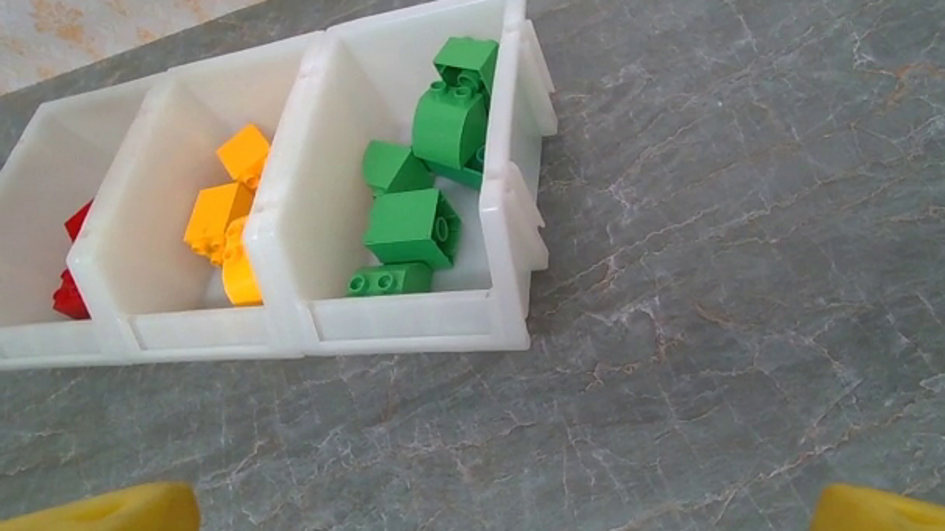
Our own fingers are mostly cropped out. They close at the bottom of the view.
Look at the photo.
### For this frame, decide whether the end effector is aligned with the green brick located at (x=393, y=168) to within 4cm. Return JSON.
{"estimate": false}

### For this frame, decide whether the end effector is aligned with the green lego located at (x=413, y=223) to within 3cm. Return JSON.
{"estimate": false}

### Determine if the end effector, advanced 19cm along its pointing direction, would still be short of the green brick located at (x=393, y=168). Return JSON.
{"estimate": true}

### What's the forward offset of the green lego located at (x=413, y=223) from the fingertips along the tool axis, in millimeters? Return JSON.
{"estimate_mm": 224}

